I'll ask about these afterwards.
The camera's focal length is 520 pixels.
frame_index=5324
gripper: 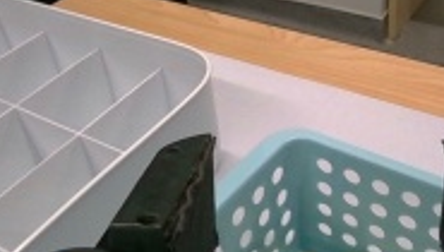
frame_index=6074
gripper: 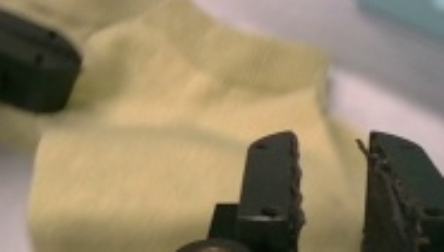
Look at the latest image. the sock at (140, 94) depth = 18.0 centimeters.
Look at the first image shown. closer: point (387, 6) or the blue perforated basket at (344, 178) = The blue perforated basket at (344, 178).
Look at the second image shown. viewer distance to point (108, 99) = 18.1 centimeters.
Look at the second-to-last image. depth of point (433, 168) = 32.8 centimeters.
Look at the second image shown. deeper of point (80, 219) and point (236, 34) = Point (236, 34).
